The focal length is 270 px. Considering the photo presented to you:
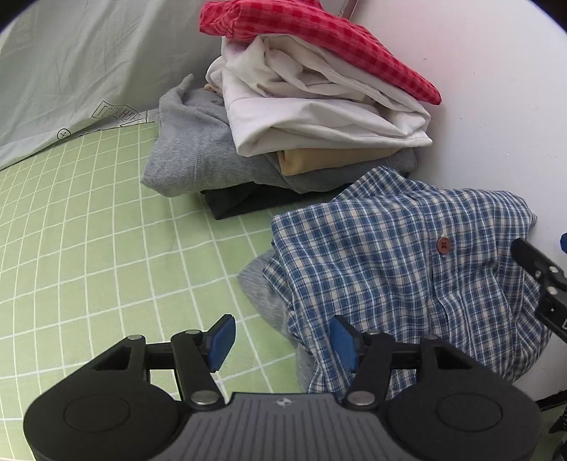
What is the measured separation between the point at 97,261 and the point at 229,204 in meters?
0.165

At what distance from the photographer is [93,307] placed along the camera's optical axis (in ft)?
0.695

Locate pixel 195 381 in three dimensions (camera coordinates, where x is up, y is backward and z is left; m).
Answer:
(-0.035, -0.066, 0.025)

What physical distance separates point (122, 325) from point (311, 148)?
0.249 m

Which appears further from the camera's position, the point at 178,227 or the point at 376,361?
the point at 178,227

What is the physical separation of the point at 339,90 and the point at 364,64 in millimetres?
38

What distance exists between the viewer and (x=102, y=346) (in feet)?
0.640

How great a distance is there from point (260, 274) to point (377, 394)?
19.4 centimetres

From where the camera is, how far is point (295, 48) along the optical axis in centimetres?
17.6

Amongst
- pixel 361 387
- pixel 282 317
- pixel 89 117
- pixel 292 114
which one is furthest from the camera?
pixel 89 117

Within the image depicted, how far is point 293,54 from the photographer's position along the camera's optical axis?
0.183 metres

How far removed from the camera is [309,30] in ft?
0.500

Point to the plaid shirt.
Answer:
[408, 255]

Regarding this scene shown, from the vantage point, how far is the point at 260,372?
8.52 inches

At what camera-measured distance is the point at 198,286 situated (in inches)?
9.85

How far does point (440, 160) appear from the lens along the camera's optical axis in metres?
0.286

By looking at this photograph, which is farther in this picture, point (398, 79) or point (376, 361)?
point (398, 79)

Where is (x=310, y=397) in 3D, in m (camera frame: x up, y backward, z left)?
(-0.035, -0.061, -0.007)
